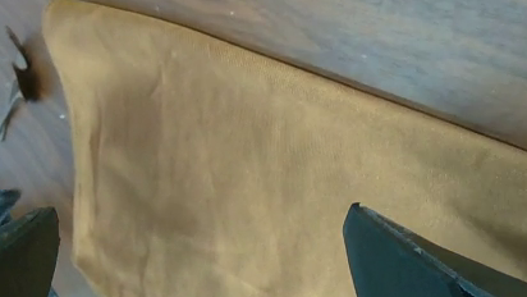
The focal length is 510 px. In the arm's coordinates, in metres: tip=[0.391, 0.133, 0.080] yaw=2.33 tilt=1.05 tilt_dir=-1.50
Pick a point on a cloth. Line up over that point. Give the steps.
Cloth: at (224, 160)
Where the gripper would land: (347, 172)
Error right in the image ≈ -0.074 m
Error up in the image ≈ -0.014 m (measured in the arm's xy plane; from this camera angle, the point appears above the landing spot)
Image right, in the arm's axes = (cos(yaw), sin(yaw)) = (cos(2.33), sin(2.33)) = (-0.688, 0.725)
Image up, in the arm's axes = (-sin(yaw), cos(yaw)) = (-0.725, -0.688)
Move = error right · image right + error up · image up = -0.074 · (-0.688, 0.725) + (-0.014) · (-0.725, -0.688) = (0.061, -0.044) m
New position = tip + move = (0.391, 0.133) + (0.061, -0.044) = (0.452, 0.089) m
Distance to move = √(0.061² + (-0.044)²) = 0.075 m
Lined up already (within 0.02 m)? 0.075 ≥ 0.02, so no
